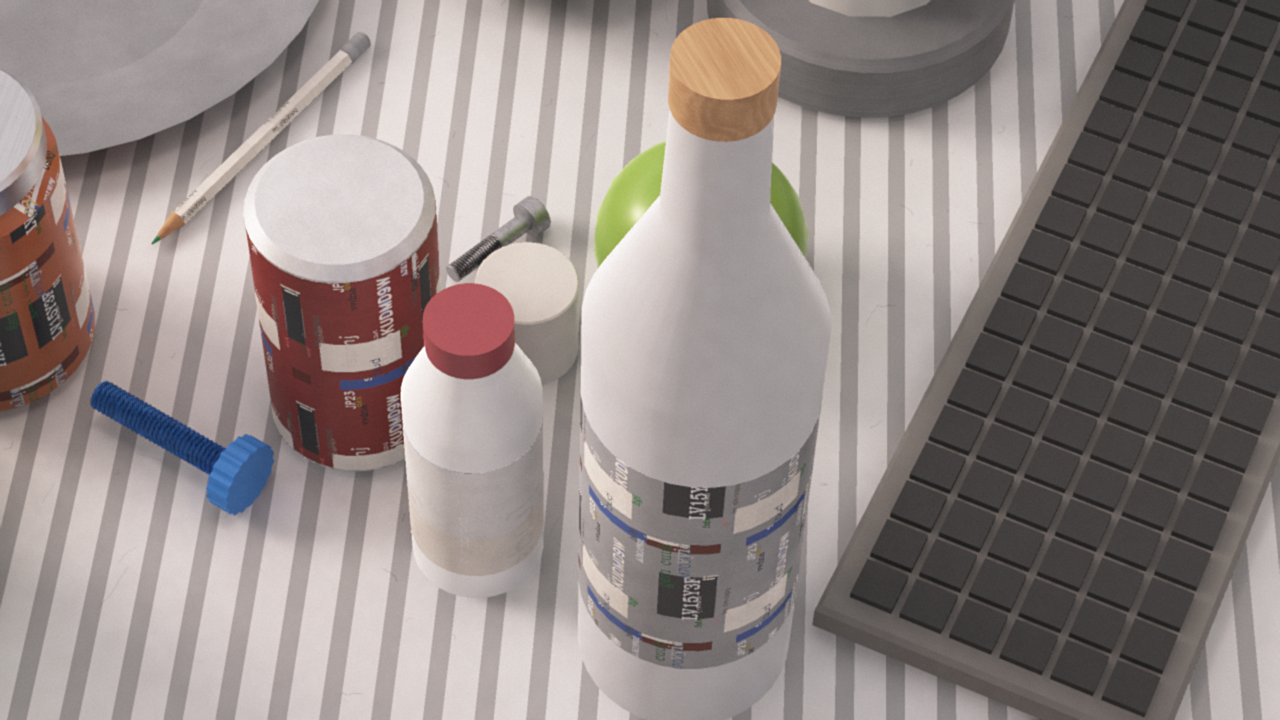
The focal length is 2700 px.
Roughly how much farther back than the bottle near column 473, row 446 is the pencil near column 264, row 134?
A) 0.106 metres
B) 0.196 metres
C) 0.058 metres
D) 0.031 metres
B

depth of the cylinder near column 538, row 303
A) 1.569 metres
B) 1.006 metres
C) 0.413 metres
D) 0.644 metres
B

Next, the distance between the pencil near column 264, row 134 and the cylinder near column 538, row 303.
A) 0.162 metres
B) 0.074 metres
A

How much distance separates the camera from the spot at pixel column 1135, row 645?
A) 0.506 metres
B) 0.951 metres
B

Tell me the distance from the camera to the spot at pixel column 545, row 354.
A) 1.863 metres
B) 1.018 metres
B

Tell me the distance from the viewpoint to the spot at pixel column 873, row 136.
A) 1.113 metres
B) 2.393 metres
A

